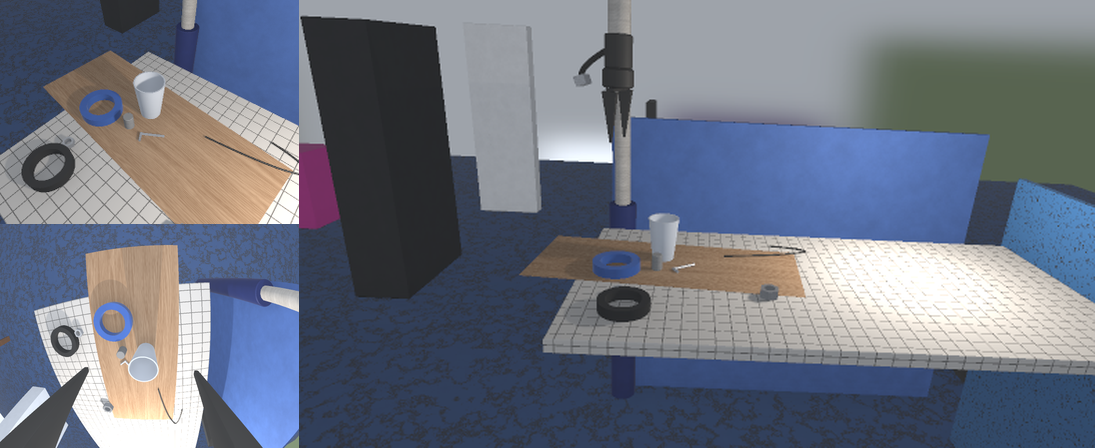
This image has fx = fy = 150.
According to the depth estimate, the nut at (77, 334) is 44.5 cm from the camera.
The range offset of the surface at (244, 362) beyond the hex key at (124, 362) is 12.8 cm.
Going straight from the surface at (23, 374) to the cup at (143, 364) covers 211.9 cm.
